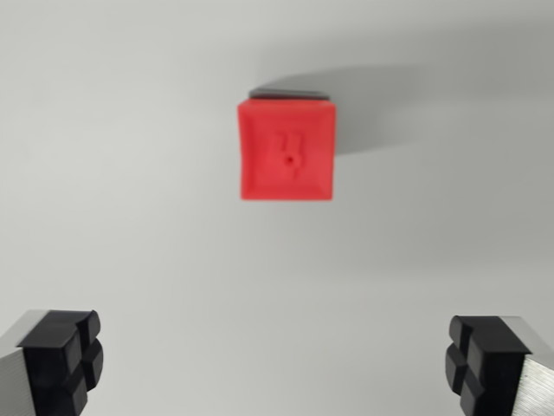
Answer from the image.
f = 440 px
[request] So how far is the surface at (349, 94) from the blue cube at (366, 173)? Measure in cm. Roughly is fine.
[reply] not in view
[request] Locate a red cube and estimate the distance from the camera (cm).
[reply] (286, 151), 25 cm
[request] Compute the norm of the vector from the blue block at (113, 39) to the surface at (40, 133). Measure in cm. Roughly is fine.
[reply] blue block not visible
